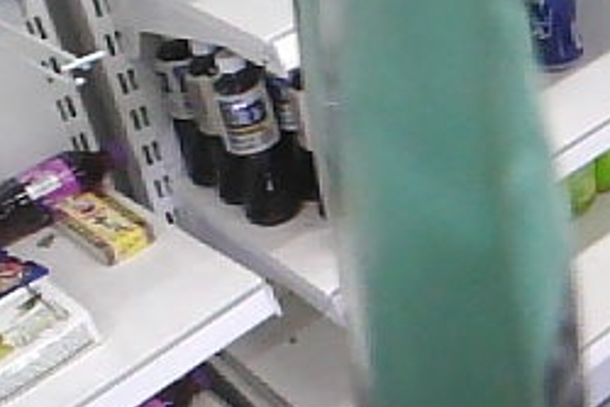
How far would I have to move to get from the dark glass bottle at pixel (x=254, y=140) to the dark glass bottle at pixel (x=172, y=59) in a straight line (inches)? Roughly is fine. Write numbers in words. Six inches
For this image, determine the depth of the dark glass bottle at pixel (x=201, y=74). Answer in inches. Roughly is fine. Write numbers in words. Fifty-one inches
